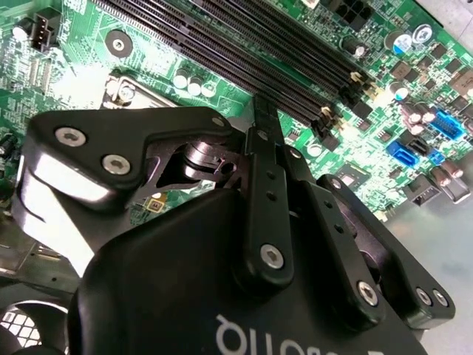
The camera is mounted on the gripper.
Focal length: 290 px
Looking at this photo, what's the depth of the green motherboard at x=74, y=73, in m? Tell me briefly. Close to 0.14 metres.
